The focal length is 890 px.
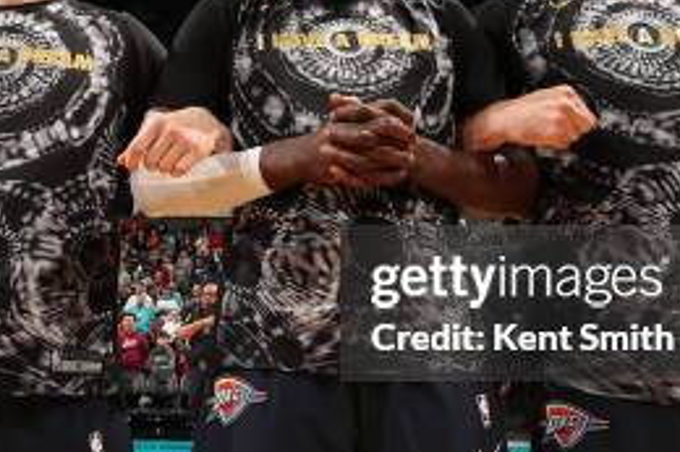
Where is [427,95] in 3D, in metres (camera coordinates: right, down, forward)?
(0.17, -0.27, 1.85)

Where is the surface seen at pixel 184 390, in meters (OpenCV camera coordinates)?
(-1.94, 2.02, 11.13)

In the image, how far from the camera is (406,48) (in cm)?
186

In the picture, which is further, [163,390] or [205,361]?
[163,390]

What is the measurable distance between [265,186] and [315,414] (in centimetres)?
40

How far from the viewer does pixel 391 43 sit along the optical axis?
6.10ft

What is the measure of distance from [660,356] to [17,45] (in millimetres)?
1452

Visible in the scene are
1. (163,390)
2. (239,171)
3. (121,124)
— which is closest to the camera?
(239,171)

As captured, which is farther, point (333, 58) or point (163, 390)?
point (163, 390)

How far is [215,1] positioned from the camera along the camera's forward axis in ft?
6.18

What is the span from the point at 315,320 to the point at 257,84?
0.50m

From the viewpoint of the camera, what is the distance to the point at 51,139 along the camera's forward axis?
1.81m

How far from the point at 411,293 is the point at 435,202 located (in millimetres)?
197

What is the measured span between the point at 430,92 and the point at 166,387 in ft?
32.5

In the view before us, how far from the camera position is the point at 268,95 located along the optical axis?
1.80m

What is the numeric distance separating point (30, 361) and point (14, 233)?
0.26 meters

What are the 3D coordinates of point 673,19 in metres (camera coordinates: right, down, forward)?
(0.73, -0.46, 2.08)

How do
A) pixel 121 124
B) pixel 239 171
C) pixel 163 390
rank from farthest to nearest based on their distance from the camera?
pixel 163 390, pixel 121 124, pixel 239 171

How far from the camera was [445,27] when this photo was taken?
6.34 ft

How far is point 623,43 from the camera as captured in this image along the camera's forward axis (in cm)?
203

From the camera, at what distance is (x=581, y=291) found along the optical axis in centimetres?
179

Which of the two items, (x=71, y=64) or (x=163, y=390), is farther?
(x=163, y=390)

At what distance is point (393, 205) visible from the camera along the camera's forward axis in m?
1.75
